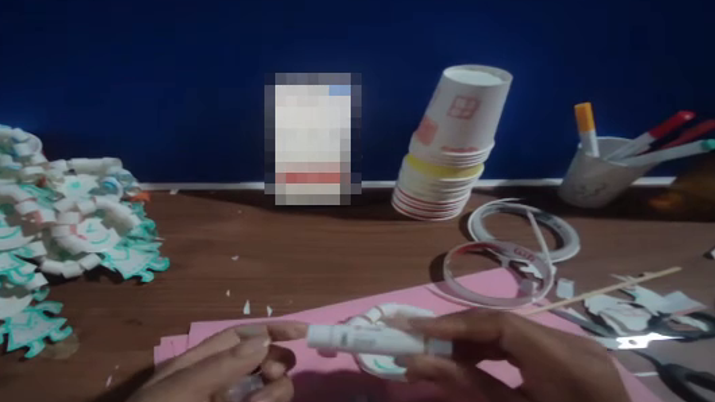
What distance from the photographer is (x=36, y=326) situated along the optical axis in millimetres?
283

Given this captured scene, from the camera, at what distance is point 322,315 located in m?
0.329

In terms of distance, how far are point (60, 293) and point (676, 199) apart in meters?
0.610

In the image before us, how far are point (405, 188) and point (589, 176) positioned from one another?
0.179m

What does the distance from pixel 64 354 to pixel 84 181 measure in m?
0.205

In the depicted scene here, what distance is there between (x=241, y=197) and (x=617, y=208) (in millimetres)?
400

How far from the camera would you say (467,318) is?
215 millimetres

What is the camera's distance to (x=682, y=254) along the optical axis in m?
0.439

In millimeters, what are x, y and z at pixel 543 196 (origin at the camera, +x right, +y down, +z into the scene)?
(205, -5, 525)

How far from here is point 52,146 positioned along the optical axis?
144.8 centimetres

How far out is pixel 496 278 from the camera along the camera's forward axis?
38.7cm

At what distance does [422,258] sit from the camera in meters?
0.402

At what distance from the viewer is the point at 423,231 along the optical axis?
0.438 meters

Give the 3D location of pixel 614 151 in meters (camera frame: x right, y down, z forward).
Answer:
(0.241, -0.060, 0.465)

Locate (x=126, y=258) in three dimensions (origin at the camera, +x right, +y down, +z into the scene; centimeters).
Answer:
(-20.2, 6.6, 34.9)

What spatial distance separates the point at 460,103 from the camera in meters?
0.358
